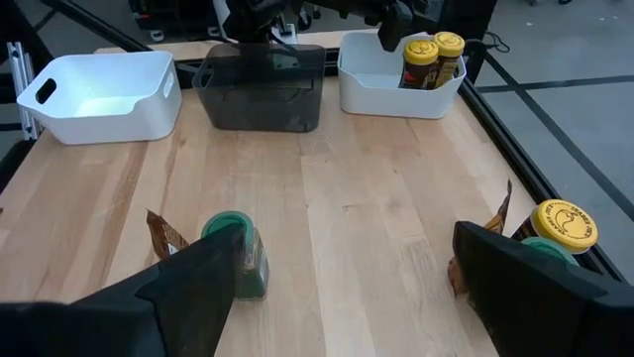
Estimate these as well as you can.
Of the two ends of the x-interval covering the yellow-lidded jar @ column 558, row 221 and the green-lidded jar @ column 254, row 282, which, left or right, is set by the yellow-lidded jar @ column 558, row 221? right
Hit the yellow-lidded jar @ column 558, row 221 sideways toward the farthest side edge of the frame. Which way is that, right or left? left
